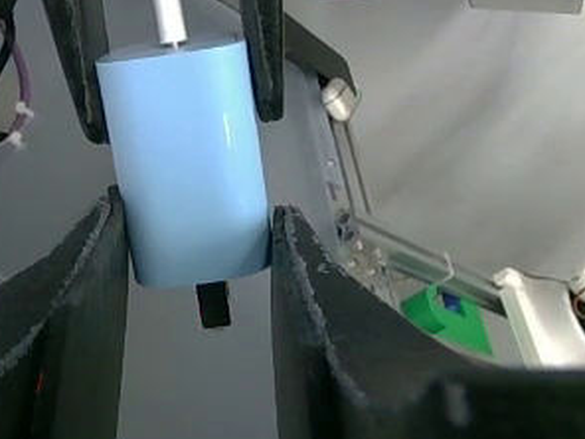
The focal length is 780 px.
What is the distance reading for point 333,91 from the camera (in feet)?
3.043

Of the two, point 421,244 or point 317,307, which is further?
point 421,244

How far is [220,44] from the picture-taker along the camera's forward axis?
13.2 cm

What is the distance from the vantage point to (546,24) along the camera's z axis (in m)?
1.120

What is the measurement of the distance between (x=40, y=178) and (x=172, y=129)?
1.430 feet

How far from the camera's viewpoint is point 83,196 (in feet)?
1.831

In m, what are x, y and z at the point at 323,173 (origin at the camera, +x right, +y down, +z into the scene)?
(0.032, -0.052, 0.845)

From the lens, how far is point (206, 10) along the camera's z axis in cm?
82.9

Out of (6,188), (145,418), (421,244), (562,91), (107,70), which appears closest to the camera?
(145,418)

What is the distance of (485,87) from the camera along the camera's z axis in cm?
121.5

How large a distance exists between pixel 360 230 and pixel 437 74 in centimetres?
45.7

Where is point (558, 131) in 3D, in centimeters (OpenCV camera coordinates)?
(45.2, -15.3, 134.6)

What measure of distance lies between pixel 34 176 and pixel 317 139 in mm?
406

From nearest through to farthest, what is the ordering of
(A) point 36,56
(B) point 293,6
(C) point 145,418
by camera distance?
(C) point 145,418, (A) point 36,56, (B) point 293,6

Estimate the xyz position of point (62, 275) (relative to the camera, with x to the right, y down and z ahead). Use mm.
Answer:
(-31, 7, 102)

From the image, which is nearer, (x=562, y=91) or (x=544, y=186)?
(x=562, y=91)

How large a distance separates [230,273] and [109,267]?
0.073 feet

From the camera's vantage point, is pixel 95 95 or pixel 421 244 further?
pixel 421 244

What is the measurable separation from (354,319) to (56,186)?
491mm

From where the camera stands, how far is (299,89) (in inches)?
35.43

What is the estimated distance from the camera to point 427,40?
1.101 metres

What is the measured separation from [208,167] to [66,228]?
0.426 metres

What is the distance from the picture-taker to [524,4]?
68.3 cm
